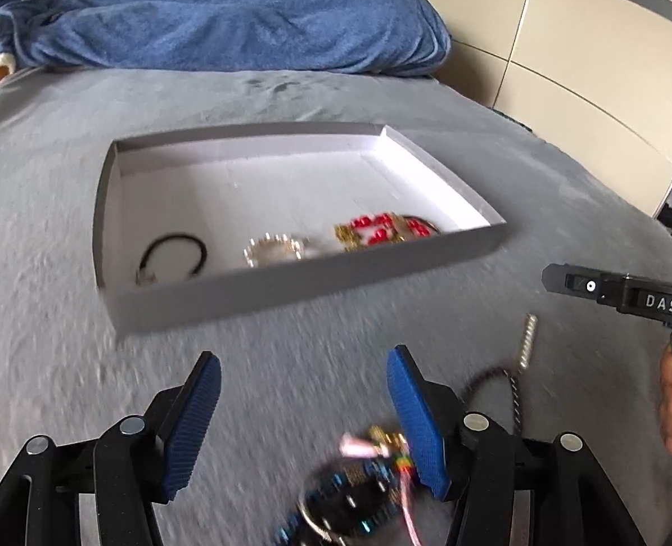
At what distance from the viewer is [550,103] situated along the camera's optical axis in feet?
3.692

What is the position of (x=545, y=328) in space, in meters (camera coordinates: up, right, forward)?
(-0.043, 0.164, 0.233)

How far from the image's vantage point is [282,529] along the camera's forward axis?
0.362 feet

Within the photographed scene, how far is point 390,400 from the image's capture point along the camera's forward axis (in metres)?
0.168

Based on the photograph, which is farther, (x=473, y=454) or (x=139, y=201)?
(x=139, y=201)

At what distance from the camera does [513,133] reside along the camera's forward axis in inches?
27.83

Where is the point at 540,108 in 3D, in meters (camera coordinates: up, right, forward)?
(0.695, 0.894, 1.176)

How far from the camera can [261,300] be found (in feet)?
0.613

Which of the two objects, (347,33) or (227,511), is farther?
(347,33)

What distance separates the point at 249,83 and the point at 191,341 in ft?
1.905

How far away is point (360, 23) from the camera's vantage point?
80.9 centimetres

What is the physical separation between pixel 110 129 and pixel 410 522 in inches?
18.90

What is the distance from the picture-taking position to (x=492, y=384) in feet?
0.609

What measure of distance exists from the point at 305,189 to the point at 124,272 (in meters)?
0.171

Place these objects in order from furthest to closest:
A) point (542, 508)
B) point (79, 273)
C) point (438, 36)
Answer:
point (438, 36) > point (79, 273) > point (542, 508)

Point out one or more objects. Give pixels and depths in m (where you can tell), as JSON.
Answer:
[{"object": "blue blanket", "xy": [238, 23], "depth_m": 0.705}, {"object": "silver bead bracelet", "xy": [528, 343]}, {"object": "pearl bracelet", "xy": [275, 251]}, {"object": "pink cord", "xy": [407, 510]}, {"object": "shallow white box lid", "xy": [306, 287], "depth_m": 0.197}, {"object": "black hair tie", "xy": [174, 256]}]

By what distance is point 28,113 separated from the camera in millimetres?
356

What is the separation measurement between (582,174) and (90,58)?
46.65 inches
